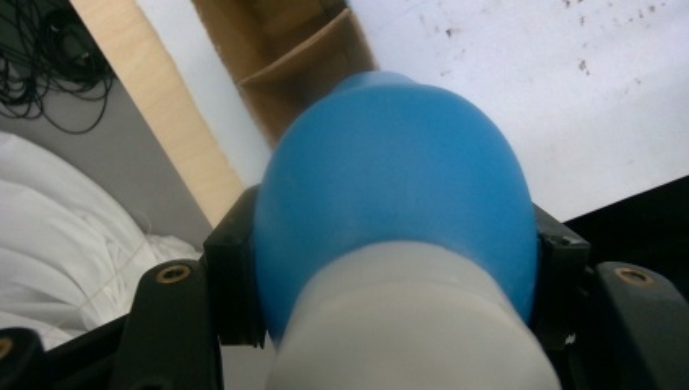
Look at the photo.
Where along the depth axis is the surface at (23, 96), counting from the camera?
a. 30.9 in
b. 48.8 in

b

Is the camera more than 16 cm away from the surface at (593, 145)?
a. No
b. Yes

b

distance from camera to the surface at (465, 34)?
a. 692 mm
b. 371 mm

b

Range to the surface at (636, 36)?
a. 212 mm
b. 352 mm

b

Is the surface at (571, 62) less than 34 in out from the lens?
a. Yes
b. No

a

